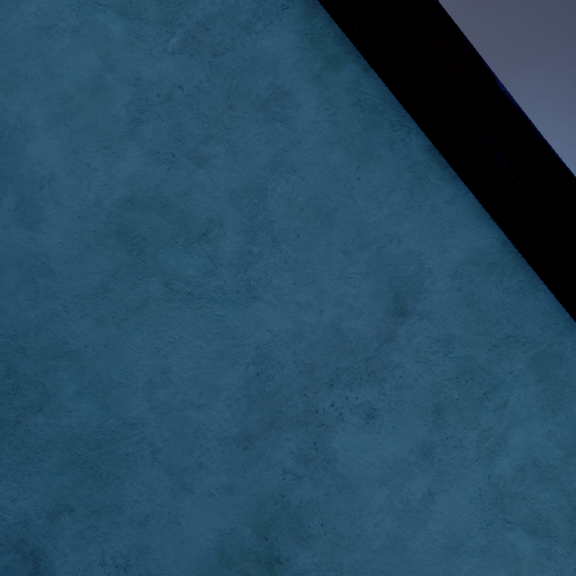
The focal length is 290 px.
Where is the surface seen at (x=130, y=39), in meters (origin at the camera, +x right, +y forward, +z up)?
(-0.60, 1.11, 0.96)

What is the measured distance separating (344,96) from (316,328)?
89 centimetres

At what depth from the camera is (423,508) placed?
42.4 inches

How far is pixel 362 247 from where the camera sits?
3.59ft

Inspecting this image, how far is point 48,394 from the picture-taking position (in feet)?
3.55

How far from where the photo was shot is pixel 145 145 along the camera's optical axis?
1.10m

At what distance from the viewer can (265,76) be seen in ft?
3.62

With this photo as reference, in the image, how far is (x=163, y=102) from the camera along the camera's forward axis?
43.4 inches

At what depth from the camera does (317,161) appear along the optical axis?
110 cm

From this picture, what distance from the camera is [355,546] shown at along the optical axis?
3.53ft

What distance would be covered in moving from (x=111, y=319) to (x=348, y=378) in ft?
3.03

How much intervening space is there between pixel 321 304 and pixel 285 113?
29.2 inches

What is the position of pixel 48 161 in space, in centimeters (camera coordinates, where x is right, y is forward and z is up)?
(-91, 110, 48)

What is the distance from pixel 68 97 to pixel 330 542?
1951mm

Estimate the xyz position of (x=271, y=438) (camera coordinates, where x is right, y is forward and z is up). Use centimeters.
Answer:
(-6, 108, -57)

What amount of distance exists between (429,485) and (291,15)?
1.86 m

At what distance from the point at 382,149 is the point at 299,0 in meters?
0.66

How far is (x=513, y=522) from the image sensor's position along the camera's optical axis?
3.54 ft
